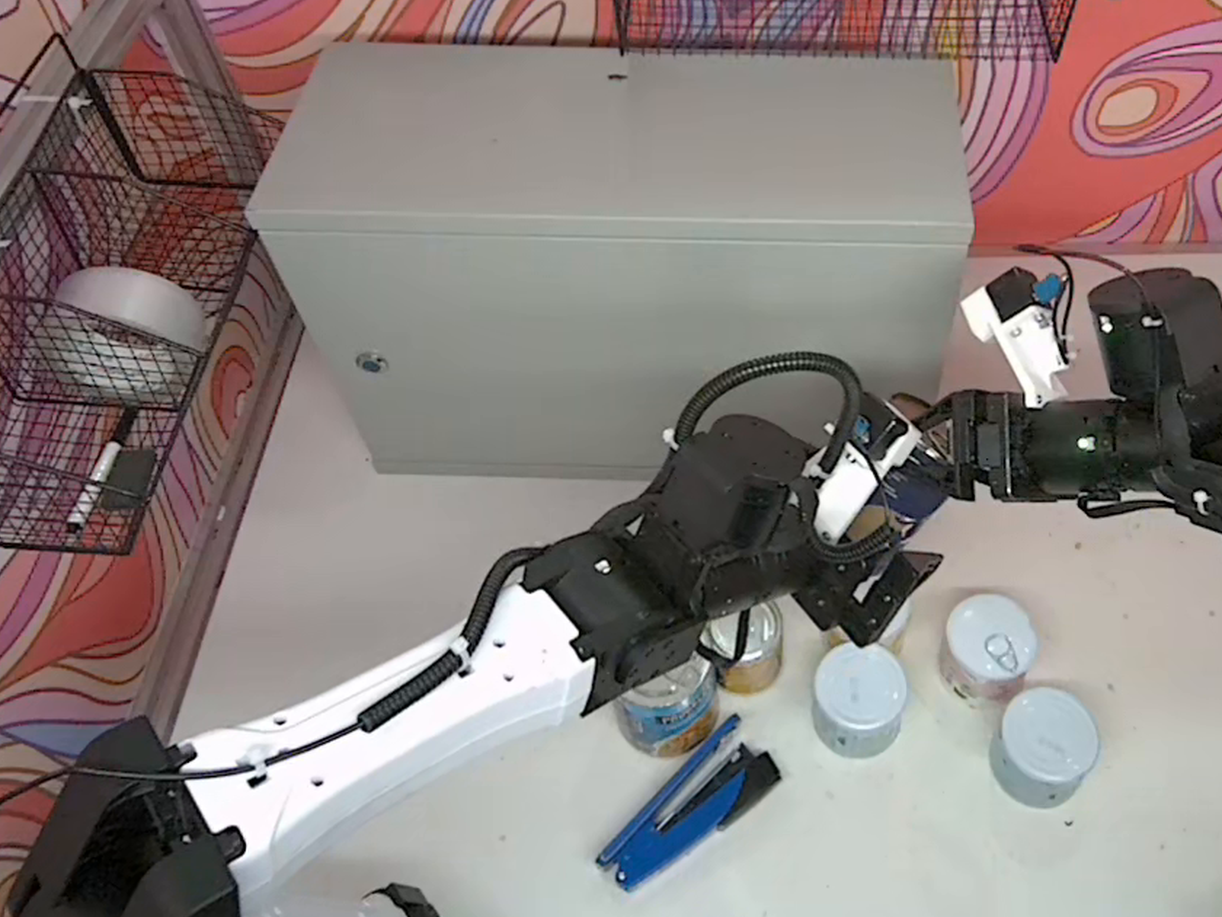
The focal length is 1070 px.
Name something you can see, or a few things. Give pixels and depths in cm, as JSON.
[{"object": "white tape roll", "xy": [108, 328], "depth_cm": 69.8}]
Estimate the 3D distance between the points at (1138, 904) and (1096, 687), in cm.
16.7
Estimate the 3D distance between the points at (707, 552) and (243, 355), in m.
0.802
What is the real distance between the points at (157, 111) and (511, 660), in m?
0.721
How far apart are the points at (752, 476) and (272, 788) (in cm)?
26.1
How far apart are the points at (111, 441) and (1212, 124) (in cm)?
109.2
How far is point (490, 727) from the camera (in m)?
0.507
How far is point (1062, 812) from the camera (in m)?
0.844
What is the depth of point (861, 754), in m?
0.859
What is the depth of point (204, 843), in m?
0.409
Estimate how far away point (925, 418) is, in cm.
67.2
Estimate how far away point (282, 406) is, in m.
1.104
